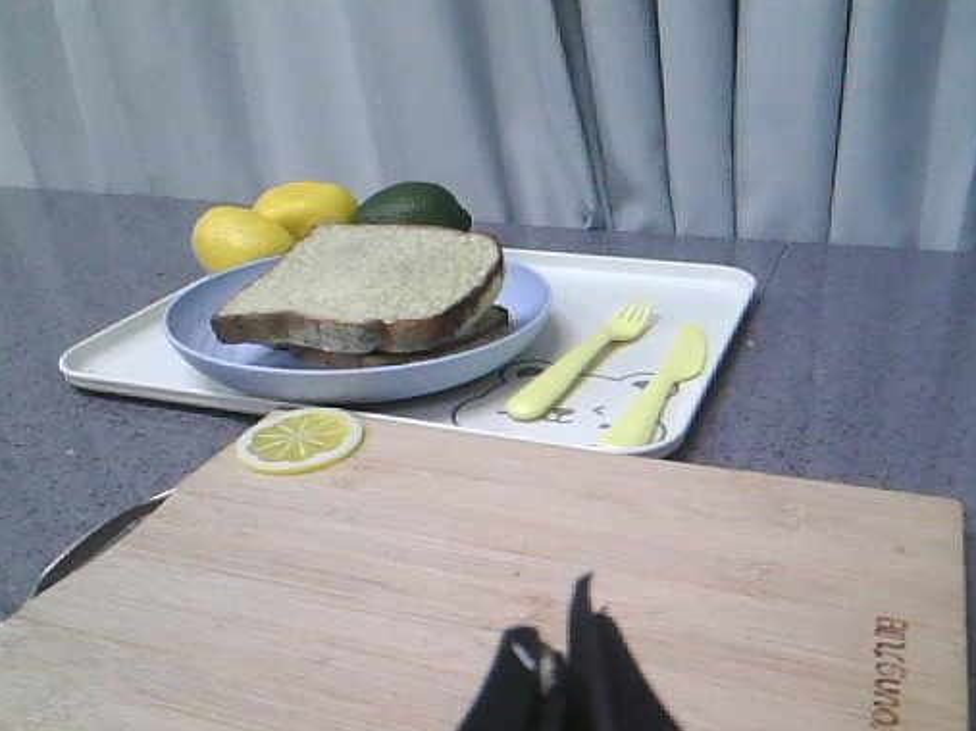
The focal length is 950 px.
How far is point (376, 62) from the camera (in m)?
0.776
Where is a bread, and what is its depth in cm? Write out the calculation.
Location: (360, 289)
Edges: (243, 290), (499, 290)
Span in pixels = 499 − 243 = 256 px
Physical span ≈ 14.3 cm
Distance from the camera = focal length × physical span ÷ span in pixels = 950 × 14.3 ÷ 256 = 53.1 cm
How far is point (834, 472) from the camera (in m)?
0.441
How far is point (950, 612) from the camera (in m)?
0.328
